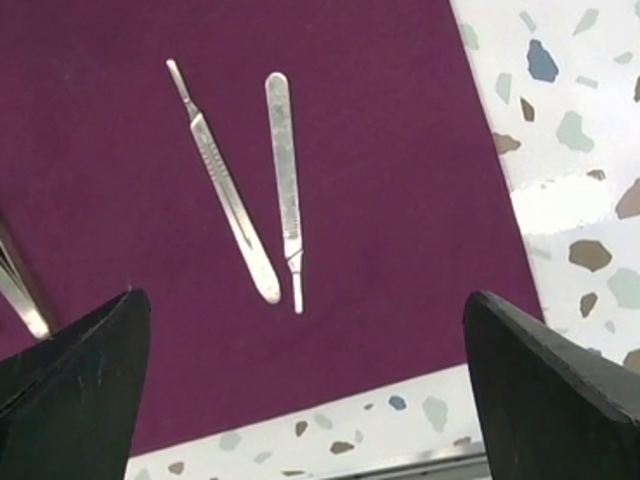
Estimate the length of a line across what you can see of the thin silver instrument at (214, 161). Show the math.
Physical size ≈ 13.6 cm
Opposite edges: (170, 59), (275, 302)
Apparent size = sqrt((275 - 170)^2 + (302 - 59)^2) = 265 px
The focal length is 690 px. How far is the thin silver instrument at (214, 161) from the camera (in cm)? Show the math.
Distance from the camera = focal length * physical size / apparent size = 690 * 13.6 / 265 = 35.4 cm
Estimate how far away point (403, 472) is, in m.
0.38
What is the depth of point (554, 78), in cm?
32.8
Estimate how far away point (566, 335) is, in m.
0.36
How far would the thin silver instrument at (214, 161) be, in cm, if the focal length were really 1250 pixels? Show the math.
Distance from the camera = focal length * physical size / apparent size = 1250 * 13.6 / 265 = 64.2 cm
